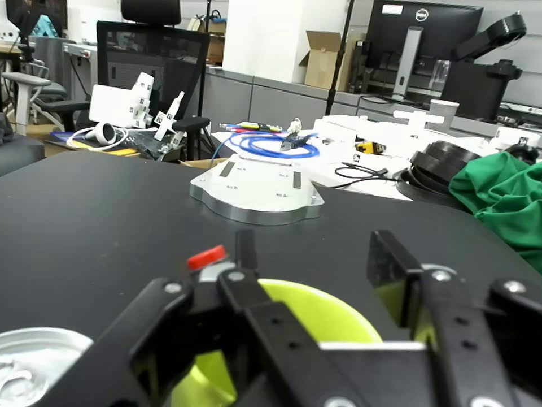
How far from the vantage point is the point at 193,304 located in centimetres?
11.6

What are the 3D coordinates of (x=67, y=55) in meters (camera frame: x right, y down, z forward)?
(-1.747, -1.273, 3.444)

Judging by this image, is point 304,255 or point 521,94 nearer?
point 304,255

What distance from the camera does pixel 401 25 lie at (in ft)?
7.385

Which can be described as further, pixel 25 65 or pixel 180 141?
pixel 25 65

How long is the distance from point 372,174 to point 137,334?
34.23 inches

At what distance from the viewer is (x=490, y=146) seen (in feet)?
3.633

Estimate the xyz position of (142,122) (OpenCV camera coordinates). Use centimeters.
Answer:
(-54.8, -34.6, 173.2)

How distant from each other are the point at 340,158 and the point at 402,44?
1.544m

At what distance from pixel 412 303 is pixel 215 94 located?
10.110 ft

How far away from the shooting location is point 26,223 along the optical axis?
429mm

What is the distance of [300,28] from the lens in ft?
8.176

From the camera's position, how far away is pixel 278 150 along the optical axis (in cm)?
103.7

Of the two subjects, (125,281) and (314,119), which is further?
(314,119)

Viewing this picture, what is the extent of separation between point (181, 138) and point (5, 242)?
4.551 ft

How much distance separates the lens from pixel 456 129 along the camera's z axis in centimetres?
193.8

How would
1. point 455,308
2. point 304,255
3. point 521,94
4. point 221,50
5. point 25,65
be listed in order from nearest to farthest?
point 455,308 → point 304,255 → point 521,94 → point 25,65 → point 221,50

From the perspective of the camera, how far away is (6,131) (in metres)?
1.584

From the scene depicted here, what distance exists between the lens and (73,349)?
0.896 ft

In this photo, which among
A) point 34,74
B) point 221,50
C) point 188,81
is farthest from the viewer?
point 221,50

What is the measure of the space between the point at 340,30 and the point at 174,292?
276.5 cm

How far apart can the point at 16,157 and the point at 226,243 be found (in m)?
1.389

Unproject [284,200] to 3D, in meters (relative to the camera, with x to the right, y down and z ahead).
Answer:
(0.017, -0.003, 0.558)
